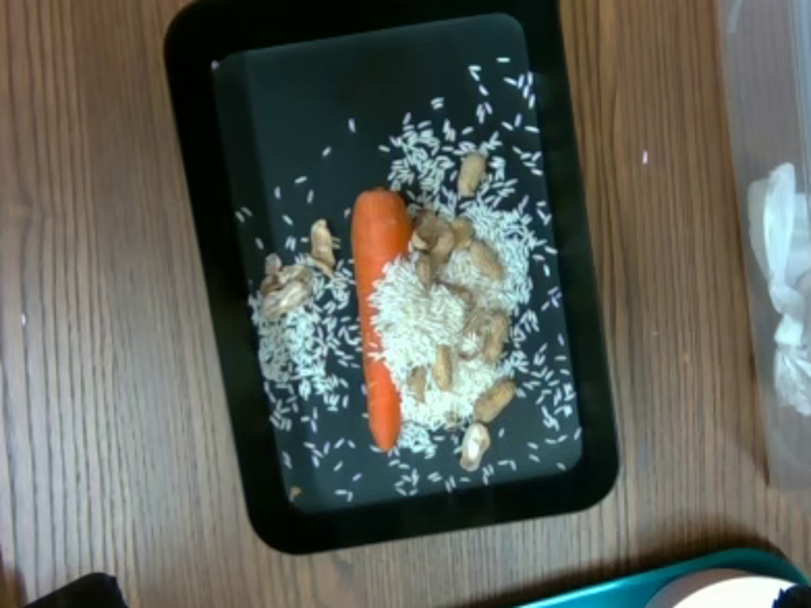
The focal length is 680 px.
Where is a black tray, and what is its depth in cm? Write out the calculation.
Position in the image: (266, 104)
Edge pixels: (209, 283), (584, 230)
Apparent size = √((584 − 209)² + (283 − 230)²) = 379 px
True size ≈ 20.3 cm
Depth = focal length × true size ÷ apparent size = 680 × 20.3 ÷ 379 = 36.4 cm
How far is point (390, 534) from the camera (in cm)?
37.5
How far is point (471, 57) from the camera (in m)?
0.352
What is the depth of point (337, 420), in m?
0.368
